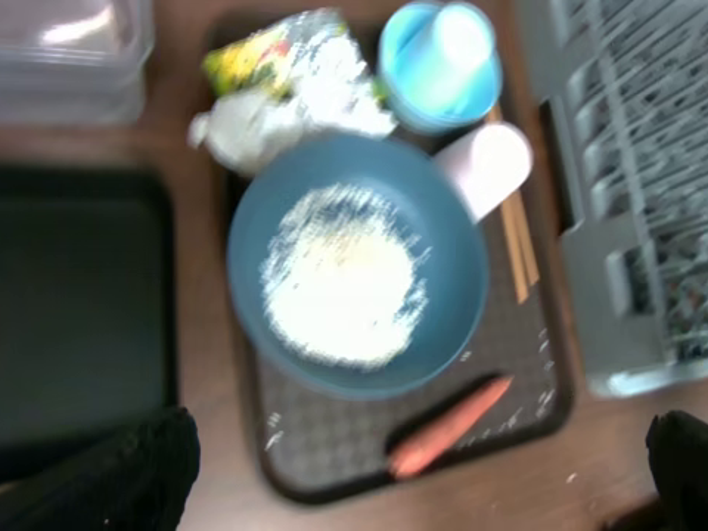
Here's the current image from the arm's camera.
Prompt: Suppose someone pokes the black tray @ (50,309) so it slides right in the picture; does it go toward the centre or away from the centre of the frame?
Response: toward the centre

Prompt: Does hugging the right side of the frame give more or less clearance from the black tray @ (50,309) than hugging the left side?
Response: more

